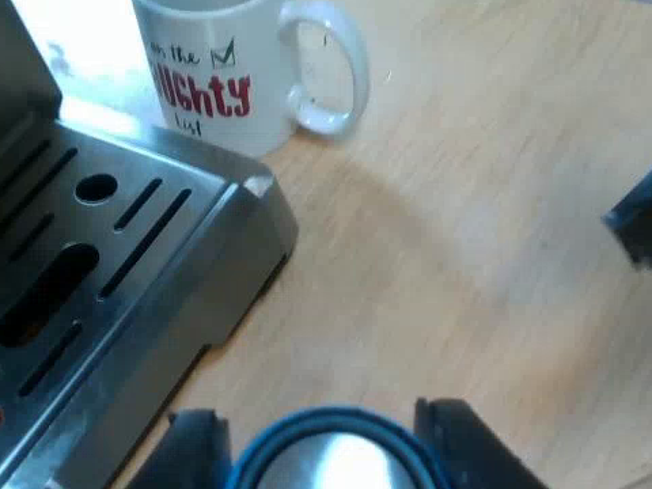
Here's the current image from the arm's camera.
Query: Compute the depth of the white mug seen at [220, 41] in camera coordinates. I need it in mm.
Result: 393mm
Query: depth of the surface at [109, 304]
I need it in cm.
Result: 32.2cm
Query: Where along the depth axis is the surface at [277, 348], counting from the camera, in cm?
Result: 37.3cm
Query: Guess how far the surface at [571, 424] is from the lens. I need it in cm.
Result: 34.1cm
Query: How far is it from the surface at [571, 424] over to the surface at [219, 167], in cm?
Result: 18.7cm
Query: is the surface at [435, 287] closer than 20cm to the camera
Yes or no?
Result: no
